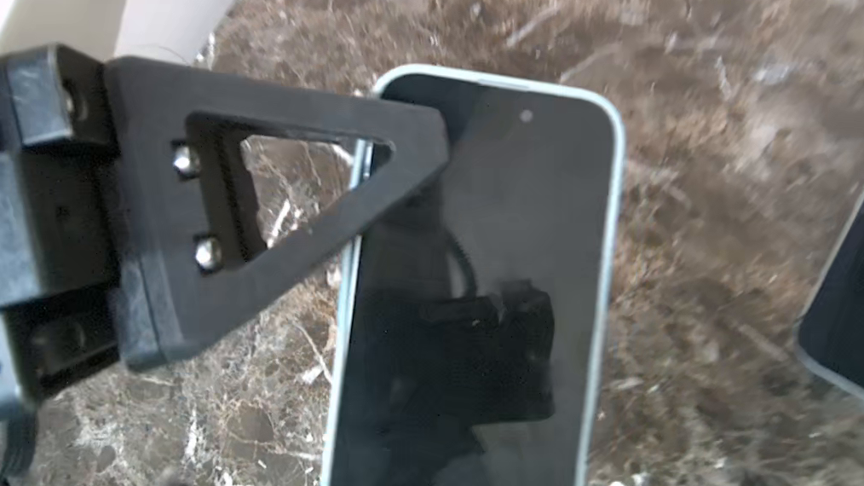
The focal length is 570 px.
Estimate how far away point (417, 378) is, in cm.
15.6
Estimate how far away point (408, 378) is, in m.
0.156
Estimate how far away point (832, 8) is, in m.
0.296
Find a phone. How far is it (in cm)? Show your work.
Location: (475, 279)
Edge pixels: (338, 348), (598, 378)
Apparent span = sqrt((598 - 338)^2 + (378 - 348)^2) = 262 px
True span: about 7.2 cm
Distance = focal length * true span / apparent span = 570 * 7.2 / 262 = 15.7 cm
